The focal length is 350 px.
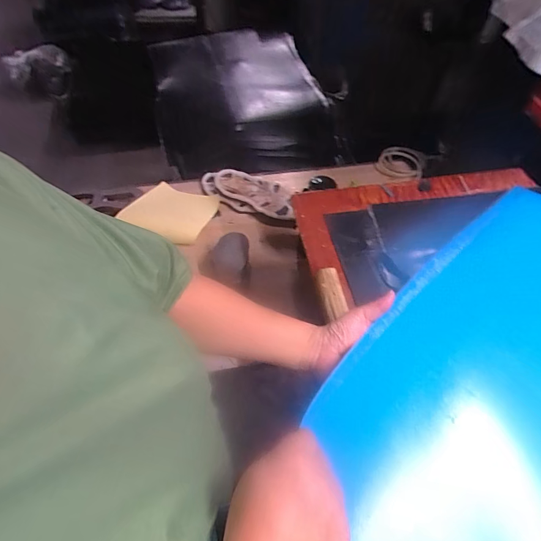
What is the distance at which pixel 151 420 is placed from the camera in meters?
0.24

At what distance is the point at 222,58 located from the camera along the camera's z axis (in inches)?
58.94

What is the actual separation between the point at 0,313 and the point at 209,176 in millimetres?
933

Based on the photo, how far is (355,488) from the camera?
364 mm

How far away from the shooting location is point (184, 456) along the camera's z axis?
251 millimetres

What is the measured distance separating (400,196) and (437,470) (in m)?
0.49

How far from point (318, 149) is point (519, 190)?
75.3 centimetres

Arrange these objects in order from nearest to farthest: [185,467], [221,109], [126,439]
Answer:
[126,439] → [185,467] → [221,109]

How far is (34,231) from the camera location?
235 millimetres

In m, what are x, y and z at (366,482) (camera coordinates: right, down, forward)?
(0.100, 0.222, 0.371)

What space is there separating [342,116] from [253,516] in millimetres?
1293

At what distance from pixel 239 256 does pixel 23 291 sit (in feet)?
2.15

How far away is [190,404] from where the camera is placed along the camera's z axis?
0.900 feet

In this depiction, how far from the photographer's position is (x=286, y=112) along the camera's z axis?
129.0cm

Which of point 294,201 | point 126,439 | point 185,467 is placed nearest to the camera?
point 126,439

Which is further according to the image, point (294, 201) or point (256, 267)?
point (256, 267)

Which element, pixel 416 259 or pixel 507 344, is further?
pixel 416 259

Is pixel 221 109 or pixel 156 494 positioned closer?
pixel 156 494

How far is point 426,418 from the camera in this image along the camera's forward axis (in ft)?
1.36

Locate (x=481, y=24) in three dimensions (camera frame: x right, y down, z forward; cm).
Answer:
(61.0, -71.0, 102.2)

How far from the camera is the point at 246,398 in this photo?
111.9 cm

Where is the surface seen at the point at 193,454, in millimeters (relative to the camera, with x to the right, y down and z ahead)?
(-57, 135, 260)

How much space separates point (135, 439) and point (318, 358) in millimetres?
229
